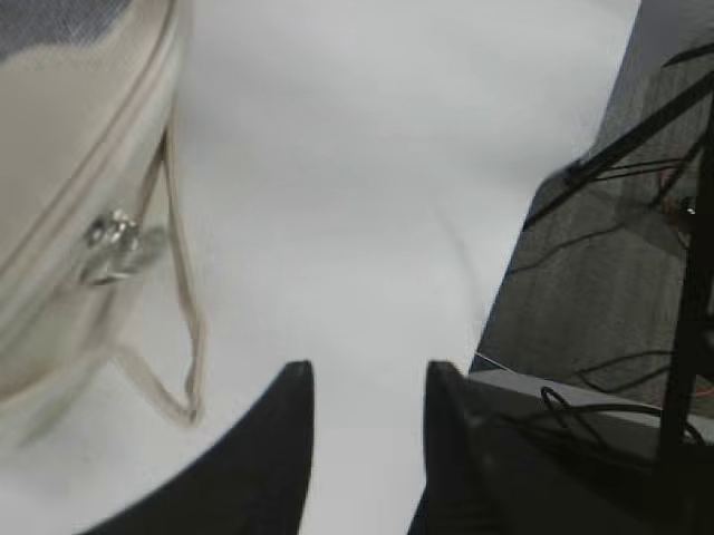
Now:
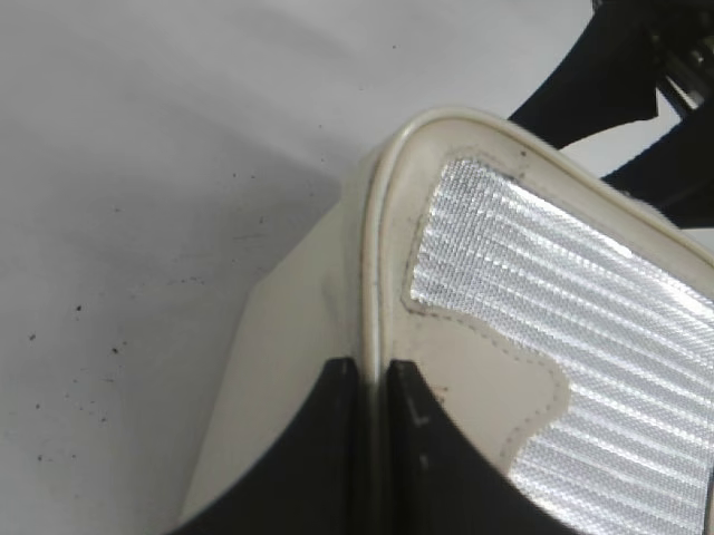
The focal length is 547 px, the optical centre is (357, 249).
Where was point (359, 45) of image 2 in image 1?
out of view
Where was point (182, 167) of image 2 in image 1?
out of view
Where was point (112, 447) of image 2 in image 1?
out of view
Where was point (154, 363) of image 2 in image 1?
out of view
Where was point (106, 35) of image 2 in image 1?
out of view
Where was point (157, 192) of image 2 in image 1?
out of view
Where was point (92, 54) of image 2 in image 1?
out of view
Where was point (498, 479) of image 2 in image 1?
on the gripper
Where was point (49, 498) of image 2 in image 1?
out of view
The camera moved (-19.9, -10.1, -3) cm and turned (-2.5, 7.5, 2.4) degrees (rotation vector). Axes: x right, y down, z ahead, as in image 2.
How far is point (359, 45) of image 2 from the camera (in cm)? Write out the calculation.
Match in image 1: out of view, so can't triangulate
Depth: about 34.0 cm
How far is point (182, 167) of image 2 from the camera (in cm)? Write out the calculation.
Match in image 1: out of view, so can't triangulate
Depth: about 28.4 cm
